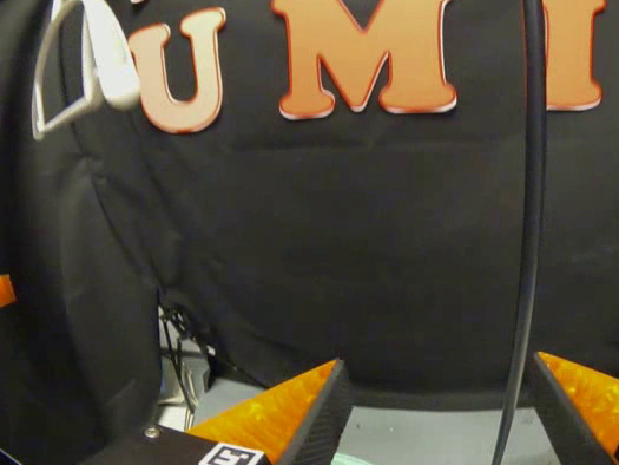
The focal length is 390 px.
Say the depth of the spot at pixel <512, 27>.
57.2cm
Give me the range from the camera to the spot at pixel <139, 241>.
103.6cm
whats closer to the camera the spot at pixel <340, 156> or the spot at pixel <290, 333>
the spot at pixel <340, 156>
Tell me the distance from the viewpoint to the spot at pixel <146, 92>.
84.1cm
